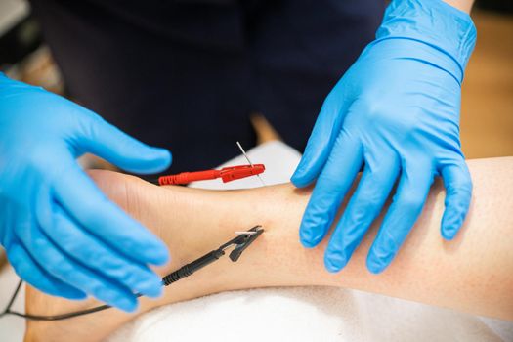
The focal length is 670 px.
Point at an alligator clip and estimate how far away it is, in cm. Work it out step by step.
Position in the image: (213, 175)
Endpoints: (155, 182), (265, 168)
Span in pixels = √((265 - 155)² + (182 - 168)²) = 111 px
Physical span ≈ 5.6 cm
Distance = focal length × physical span / span in pixels = 670 × 5.6 / 111 = 33.8 cm
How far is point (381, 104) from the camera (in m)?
0.337
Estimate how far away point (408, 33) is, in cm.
37.1
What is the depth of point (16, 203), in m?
0.312
